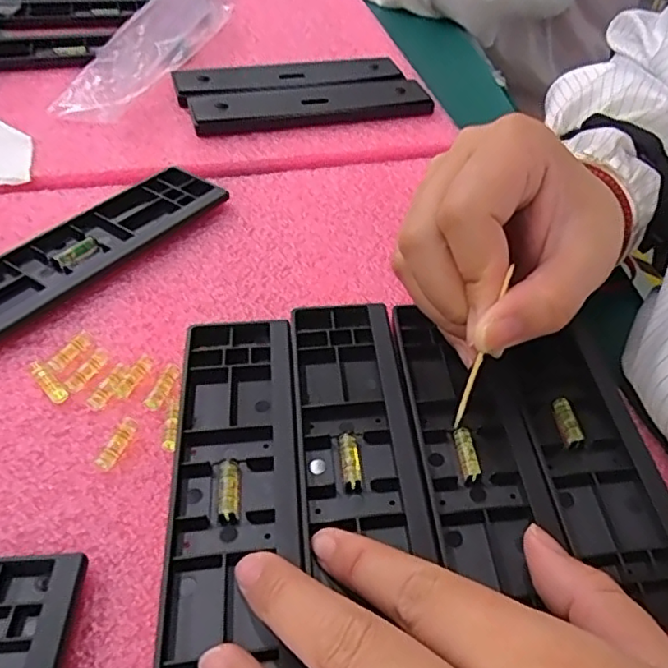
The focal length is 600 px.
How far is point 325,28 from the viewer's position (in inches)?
21.15

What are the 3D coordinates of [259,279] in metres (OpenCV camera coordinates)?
(-0.035, -0.025, 0.296)

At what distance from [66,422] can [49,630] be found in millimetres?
83

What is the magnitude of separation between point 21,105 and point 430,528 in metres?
0.38

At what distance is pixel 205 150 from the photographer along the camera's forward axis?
382 millimetres

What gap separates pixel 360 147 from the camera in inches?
15.37

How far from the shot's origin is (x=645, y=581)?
0.570 ft

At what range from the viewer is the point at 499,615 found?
0.13m

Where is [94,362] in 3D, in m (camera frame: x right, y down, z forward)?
(-0.095, 0.013, 0.252)

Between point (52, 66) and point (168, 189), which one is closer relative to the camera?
point (168, 189)

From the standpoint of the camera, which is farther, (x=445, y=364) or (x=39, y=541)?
(x=445, y=364)

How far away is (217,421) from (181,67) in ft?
1.00

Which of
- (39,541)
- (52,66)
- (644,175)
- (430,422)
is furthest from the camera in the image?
(52,66)

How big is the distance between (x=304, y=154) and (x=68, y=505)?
0.827ft

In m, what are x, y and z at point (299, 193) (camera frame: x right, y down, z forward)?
(-0.018, -0.078, 0.348)

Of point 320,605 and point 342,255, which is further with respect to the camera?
point 342,255

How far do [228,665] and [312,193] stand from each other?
0.26 meters

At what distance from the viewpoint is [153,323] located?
10.78 inches

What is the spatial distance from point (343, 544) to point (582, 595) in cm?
7.0

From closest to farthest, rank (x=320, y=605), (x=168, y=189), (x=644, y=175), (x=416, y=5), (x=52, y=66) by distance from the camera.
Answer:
(x=320, y=605), (x=644, y=175), (x=168, y=189), (x=52, y=66), (x=416, y=5)

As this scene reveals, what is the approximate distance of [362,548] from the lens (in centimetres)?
17.3

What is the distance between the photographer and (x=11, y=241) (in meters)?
0.32

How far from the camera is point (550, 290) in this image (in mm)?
198
